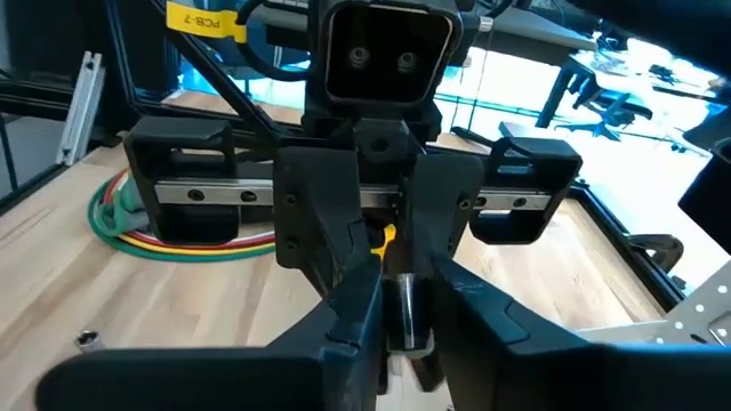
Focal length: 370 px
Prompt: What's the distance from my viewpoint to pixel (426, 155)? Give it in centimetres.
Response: 13.9 centimetres

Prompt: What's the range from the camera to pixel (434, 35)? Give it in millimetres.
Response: 132 millimetres

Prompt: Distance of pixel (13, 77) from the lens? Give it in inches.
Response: 20.8 inches

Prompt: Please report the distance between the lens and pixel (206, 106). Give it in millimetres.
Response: 615 millimetres

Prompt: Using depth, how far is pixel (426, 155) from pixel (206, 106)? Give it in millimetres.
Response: 581 millimetres

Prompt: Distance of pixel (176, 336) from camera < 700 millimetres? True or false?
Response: true

